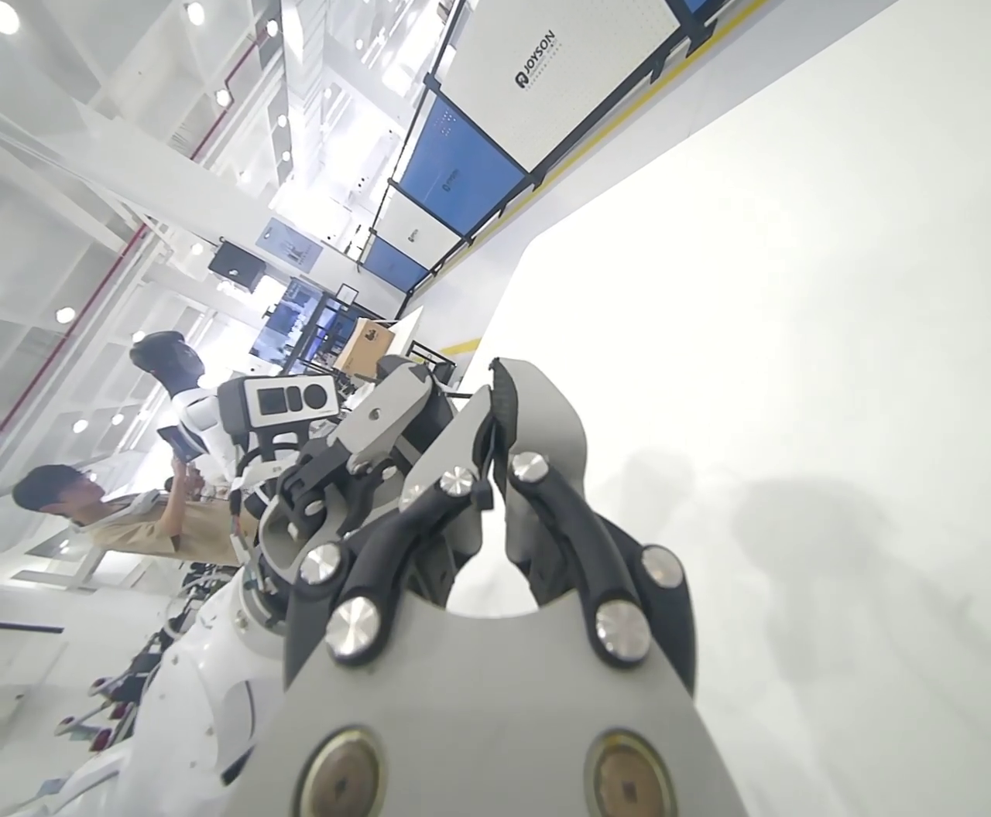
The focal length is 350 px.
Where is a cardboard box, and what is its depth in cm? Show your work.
Pixel: (369, 341)
Edges: (352, 375), (378, 324)
Size in pixels = √((378 - 352)² + (375 - 324)²) = 57 px
Physical size ≈ 27.7 cm
Distance from the camera = focal length × physical size / size in pixels = 350 × 27.7 / 57 = 170.1 cm
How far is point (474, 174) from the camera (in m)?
3.05
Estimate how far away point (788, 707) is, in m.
0.15
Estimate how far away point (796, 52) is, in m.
1.17
